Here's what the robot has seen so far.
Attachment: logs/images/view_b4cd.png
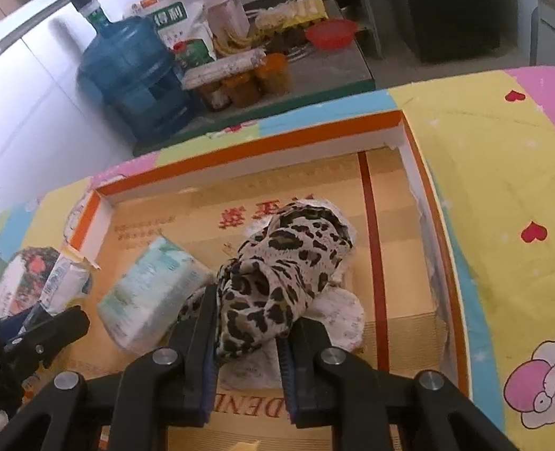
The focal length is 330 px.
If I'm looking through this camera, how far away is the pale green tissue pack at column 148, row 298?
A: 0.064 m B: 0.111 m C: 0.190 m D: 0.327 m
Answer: C
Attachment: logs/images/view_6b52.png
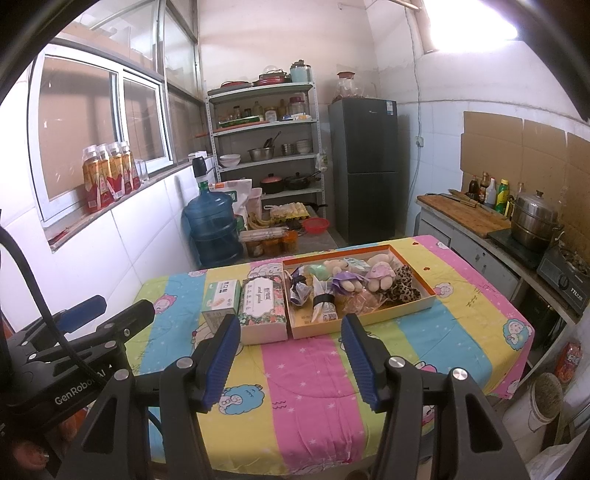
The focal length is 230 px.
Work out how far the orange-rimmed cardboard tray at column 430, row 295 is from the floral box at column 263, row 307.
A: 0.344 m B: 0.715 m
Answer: A
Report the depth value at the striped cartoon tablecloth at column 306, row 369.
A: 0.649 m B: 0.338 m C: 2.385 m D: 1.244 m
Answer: B
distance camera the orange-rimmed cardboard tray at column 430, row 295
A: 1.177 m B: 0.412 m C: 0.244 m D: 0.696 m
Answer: B
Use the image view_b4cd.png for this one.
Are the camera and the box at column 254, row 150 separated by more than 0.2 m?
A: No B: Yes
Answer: B
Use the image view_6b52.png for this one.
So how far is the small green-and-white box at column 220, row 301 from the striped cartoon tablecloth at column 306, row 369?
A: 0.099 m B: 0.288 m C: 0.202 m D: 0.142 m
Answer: C
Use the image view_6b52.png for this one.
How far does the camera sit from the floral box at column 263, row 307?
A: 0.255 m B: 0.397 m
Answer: B
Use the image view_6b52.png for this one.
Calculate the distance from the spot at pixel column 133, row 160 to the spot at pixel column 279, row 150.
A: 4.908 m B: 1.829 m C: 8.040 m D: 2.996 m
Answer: B
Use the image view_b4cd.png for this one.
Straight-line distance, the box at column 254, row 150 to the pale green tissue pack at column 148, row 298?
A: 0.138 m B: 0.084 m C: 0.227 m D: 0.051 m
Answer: A
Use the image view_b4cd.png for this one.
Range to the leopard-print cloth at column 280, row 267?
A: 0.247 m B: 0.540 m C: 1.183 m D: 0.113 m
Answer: D
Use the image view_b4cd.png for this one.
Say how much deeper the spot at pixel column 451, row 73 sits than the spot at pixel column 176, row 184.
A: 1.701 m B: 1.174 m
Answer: B
